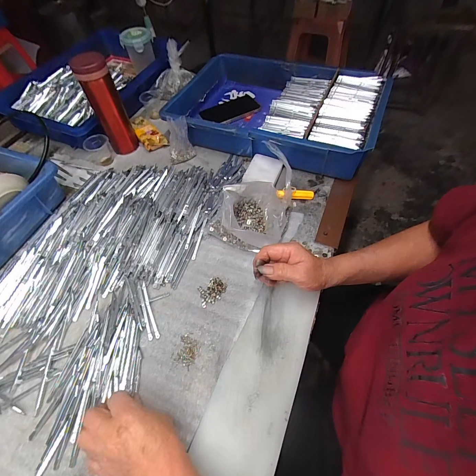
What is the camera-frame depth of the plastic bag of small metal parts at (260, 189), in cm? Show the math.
Edge pixels: (267, 140), (258, 249)
True size across the line of sight ~ 19.2 cm
Apparent size = sqrt((267 - 258)**2 + (249 - 140)**2) = 109 px
Focal length ~ 260 px
Distance from the camera = focal length * true size / apparent size = 260 * 19.2 / 109 = 45.8 cm
